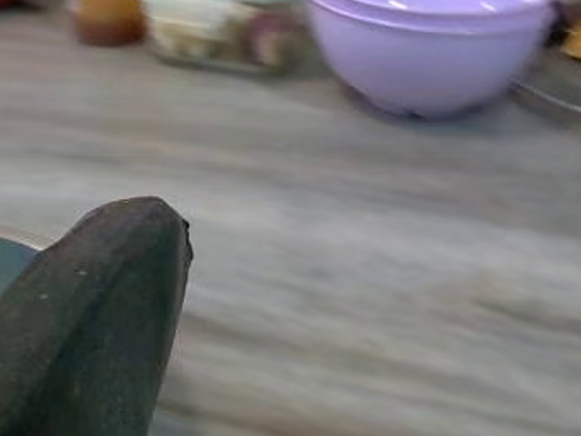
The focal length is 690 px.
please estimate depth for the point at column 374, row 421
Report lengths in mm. 208 mm.
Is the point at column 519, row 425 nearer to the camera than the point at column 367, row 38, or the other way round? It's the point at column 519, row 425.
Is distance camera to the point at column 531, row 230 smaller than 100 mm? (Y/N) N.
